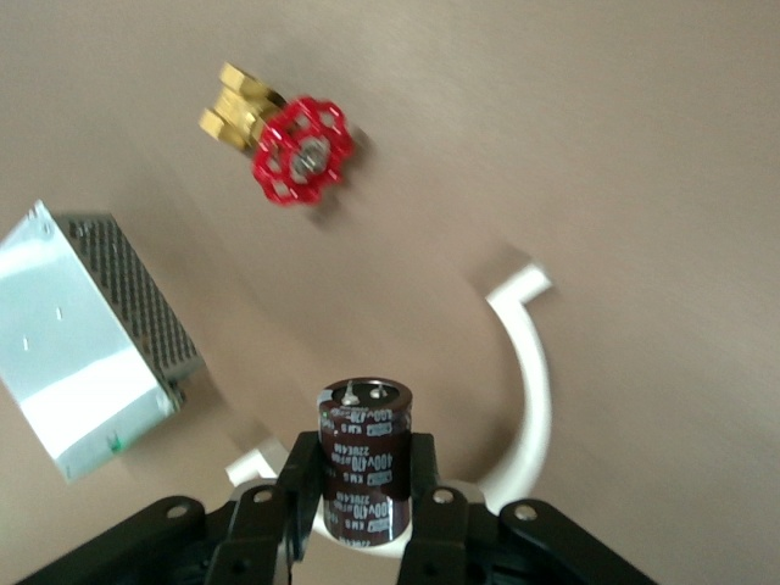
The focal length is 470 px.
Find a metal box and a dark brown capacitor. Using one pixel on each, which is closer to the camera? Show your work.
Metal box: at (87, 341), depth ~ 25.2 cm
Dark brown capacitor: at (363, 453), depth ~ 14.0 cm
Compare the depths: 14.0 < 25.2
Closer to the camera: dark brown capacitor
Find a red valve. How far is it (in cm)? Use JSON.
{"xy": [302, 149], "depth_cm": 20.3}
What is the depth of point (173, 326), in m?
0.28
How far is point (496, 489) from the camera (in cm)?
22.7
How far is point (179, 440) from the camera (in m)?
0.29
